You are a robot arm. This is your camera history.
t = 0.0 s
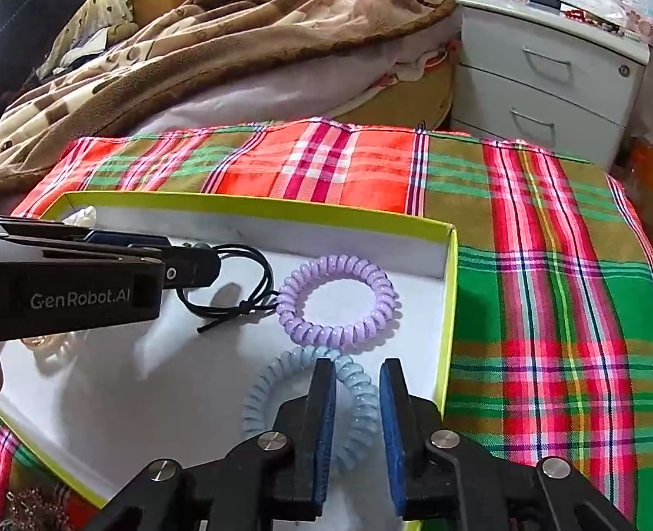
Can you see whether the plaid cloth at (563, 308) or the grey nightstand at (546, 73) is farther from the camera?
grey nightstand
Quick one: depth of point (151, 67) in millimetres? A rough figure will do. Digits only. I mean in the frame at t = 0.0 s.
451
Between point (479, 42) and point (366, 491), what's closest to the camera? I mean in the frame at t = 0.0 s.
point (366, 491)
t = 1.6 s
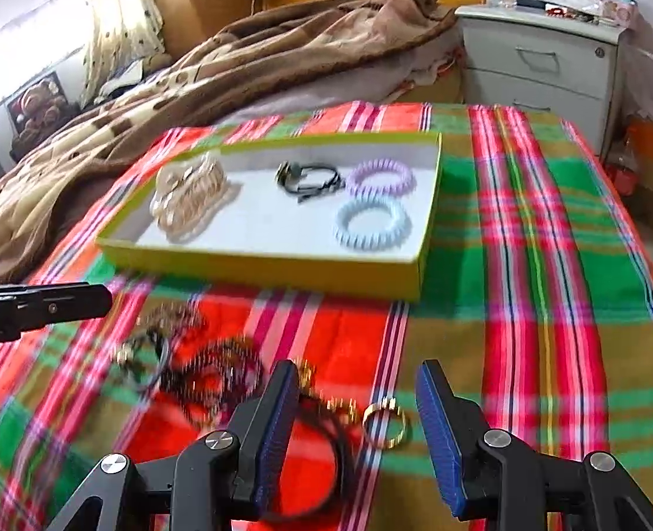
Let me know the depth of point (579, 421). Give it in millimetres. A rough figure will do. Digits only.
126
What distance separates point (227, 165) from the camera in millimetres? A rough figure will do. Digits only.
359
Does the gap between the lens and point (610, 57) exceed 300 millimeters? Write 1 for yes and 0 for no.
1
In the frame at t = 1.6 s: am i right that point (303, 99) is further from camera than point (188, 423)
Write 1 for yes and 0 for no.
1
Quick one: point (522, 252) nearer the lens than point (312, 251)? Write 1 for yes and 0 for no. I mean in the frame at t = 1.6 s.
1
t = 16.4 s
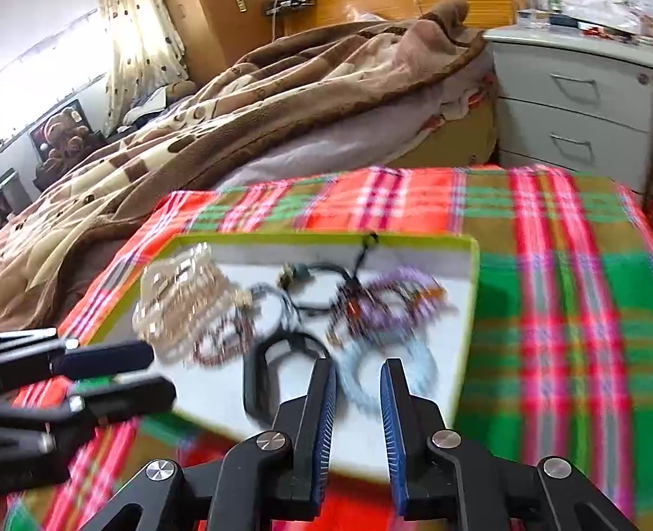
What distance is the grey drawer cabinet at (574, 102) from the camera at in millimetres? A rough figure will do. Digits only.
569
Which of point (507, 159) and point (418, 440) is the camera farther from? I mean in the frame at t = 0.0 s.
point (507, 159)
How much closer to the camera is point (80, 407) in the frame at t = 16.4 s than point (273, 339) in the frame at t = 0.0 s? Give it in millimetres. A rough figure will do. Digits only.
46
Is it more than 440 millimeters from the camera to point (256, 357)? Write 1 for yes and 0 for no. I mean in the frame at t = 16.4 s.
0
